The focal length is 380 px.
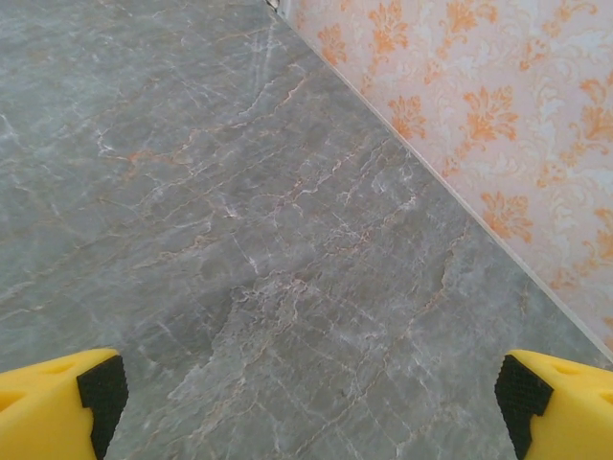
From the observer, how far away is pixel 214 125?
296 millimetres

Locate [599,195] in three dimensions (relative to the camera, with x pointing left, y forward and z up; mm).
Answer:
(-213, 273, 23)

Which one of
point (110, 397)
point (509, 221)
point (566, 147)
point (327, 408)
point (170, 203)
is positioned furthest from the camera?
point (509, 221)

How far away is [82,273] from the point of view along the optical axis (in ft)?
0.686

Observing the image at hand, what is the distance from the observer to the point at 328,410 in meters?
0.195

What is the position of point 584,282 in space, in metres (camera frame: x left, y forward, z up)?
(-0.226, 0.305, -0.045)

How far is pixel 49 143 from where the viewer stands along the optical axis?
25.5 centimetres

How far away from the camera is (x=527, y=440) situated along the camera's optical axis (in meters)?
0.082

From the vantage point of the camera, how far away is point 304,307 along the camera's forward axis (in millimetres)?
225

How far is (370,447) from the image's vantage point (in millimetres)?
189

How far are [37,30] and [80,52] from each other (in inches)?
1.78

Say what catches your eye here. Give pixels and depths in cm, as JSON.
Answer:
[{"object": "patterned wall", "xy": [498, 115], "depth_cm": 31.3}]

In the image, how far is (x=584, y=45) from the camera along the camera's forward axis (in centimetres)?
24.8

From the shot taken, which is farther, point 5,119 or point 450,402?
point 5,119

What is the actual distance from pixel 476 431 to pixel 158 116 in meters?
0.301

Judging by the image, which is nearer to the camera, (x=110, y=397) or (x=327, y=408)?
(x=110, y=397)

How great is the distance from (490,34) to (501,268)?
0.185m

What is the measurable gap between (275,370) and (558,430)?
0.150 m
